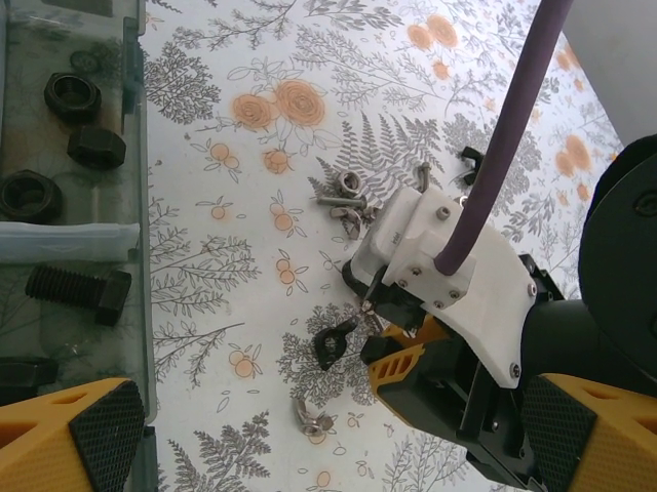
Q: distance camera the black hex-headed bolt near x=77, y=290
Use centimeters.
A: 18.5
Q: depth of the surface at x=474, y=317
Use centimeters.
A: 15.0
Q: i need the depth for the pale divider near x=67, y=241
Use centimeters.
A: 17.0
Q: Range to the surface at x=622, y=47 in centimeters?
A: 59.0
